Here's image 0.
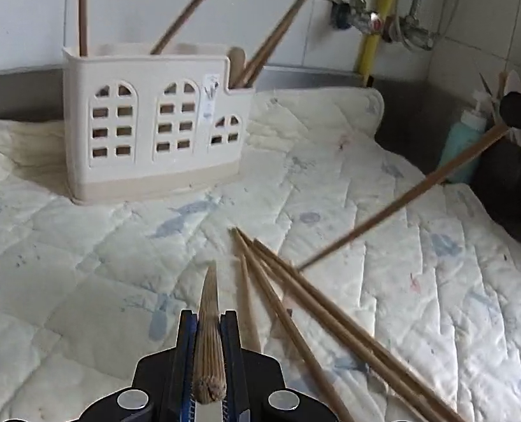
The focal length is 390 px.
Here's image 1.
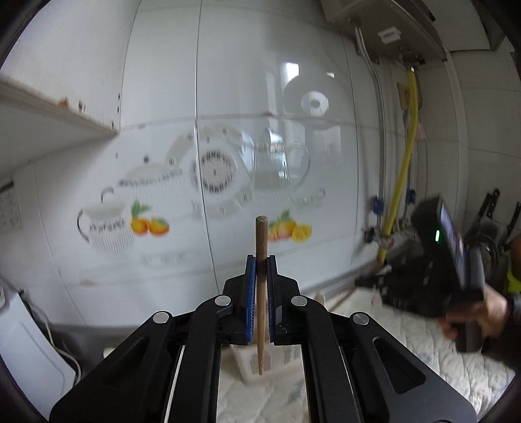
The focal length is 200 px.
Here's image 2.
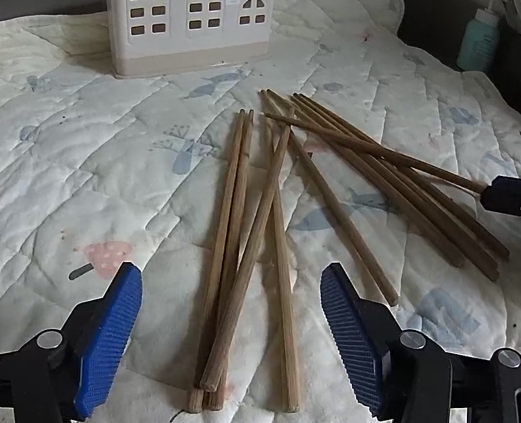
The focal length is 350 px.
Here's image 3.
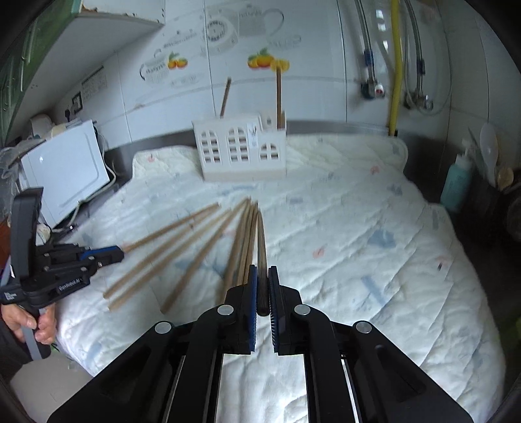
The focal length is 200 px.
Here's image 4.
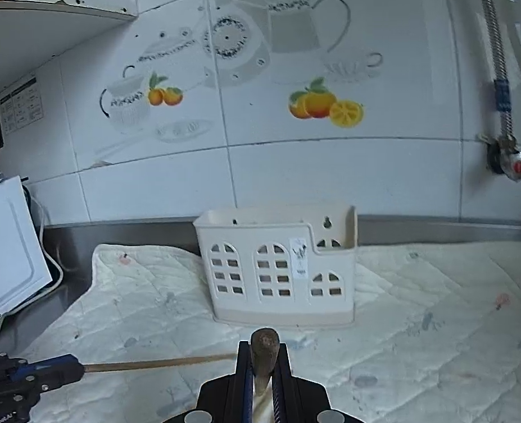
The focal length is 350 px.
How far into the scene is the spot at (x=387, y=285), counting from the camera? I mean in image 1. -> 19.4 cm
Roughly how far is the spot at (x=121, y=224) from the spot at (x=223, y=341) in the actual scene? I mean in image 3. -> 37.0 cm
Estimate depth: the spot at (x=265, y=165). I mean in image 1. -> 32.7 cm
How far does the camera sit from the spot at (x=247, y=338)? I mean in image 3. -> 6.6 cm
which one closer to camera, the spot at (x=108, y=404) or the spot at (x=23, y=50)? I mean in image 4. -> The spot at (x=108, y=404)
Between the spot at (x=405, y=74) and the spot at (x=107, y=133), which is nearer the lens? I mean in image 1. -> The spot at (x=107, y=133)
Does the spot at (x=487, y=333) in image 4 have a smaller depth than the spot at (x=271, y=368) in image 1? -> Nope
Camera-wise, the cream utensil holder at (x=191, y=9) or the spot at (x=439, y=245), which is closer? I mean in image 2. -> The spot at (x=439, y=245)
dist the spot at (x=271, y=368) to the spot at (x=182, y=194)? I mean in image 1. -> 34.3 cm
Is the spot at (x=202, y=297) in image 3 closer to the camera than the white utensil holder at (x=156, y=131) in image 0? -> Yep
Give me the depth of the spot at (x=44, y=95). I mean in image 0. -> 35.8 cm
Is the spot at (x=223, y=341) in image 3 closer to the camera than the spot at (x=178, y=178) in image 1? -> Yep
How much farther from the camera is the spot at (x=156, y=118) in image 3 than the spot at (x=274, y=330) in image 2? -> 32.1 cm
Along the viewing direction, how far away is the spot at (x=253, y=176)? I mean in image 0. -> 45.9 cm
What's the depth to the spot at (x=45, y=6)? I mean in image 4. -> 31.2 cm
